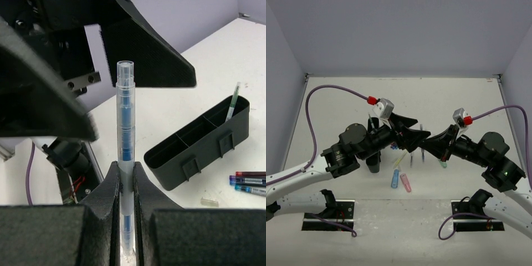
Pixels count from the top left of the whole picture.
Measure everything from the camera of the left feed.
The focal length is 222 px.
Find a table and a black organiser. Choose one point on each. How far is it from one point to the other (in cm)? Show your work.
Table: at (261, 64), depth ~ 62.4 cm
Black organiser: at (210, 153), depth ~ 46.6 cm
Gap across the image ~ 31.7 cm
Depth gap = 62.4 - 46.6 = 15.8 cm
Straight-line distance = sqrt(gap across the image**2 + depth gap**2) = sqrt(31.7**2 + 15.8**2) = 35.4 cm
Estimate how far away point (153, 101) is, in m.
0.70
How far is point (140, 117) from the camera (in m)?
0.68
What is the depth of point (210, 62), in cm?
71.7
